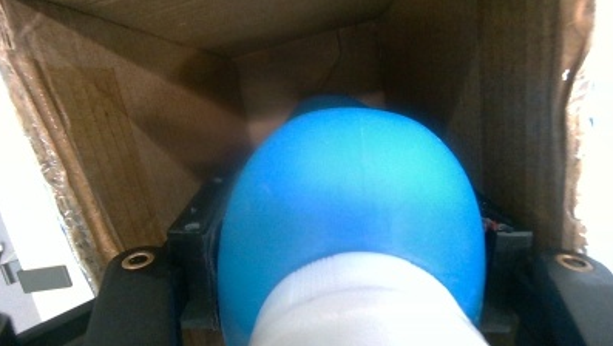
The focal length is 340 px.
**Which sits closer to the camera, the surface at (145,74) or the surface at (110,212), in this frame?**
surface at (110,212)

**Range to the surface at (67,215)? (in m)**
0.070

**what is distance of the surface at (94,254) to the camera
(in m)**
0.069

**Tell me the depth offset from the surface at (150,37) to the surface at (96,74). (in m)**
-0.031

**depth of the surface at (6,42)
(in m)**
0.061

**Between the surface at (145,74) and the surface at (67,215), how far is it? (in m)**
0.055

